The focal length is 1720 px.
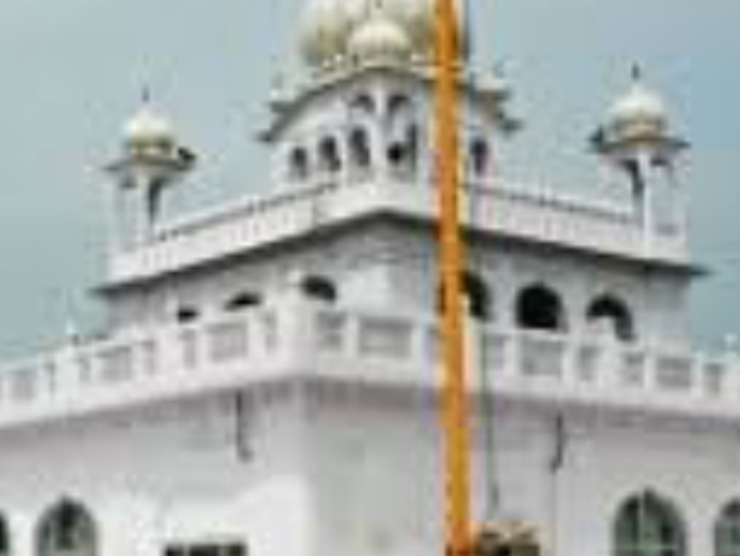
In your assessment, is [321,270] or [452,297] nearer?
[452,297]

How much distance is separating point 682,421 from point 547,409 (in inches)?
123

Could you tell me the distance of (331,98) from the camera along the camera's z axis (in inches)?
1366

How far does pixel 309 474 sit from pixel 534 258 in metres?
12.4

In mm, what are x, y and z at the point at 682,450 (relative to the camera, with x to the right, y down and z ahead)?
(4897, 2711, 27620)

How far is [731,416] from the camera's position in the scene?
27807mm

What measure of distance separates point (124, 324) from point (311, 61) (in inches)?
271

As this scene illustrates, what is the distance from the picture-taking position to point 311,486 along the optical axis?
2229cm

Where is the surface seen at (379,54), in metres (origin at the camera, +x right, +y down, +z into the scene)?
(0.18, -4.35, 33.73)

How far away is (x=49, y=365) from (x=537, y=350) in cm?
735

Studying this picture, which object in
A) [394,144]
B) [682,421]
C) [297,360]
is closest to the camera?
[297,360]

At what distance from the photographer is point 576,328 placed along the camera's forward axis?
33857 millimetres

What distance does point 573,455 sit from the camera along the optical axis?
84.6 feet

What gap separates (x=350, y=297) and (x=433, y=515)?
8042 millimetres

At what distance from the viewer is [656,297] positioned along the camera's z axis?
3579 centimetres

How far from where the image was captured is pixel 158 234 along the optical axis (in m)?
35.3

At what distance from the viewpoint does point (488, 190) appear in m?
33.1

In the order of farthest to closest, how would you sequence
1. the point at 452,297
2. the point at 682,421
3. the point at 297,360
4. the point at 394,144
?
the point at 394,144, the point at 682,421, the point at 297,360, the point at 452,297

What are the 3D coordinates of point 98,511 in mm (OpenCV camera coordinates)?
(-4044, 3477, 25408)

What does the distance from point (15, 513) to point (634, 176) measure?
1618 cm

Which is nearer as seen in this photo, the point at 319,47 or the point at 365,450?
the point at 365,450

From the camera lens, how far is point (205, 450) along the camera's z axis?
78.1ft
